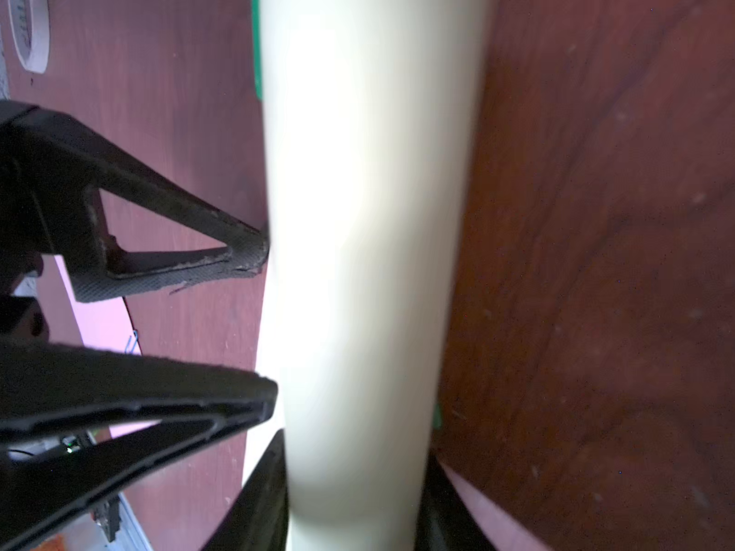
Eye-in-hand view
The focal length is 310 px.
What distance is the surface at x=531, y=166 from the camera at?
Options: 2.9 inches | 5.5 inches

2.9 inches

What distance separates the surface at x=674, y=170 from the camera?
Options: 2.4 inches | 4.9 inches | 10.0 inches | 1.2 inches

2.4 inches

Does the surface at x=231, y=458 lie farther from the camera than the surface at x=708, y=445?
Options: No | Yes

Yes

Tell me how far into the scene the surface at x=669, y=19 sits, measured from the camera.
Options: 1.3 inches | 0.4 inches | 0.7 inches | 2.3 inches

2.3 inches

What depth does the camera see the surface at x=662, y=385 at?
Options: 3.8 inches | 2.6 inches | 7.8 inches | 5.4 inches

2.6 inches

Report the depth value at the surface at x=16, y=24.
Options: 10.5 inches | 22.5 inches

10.5 inches

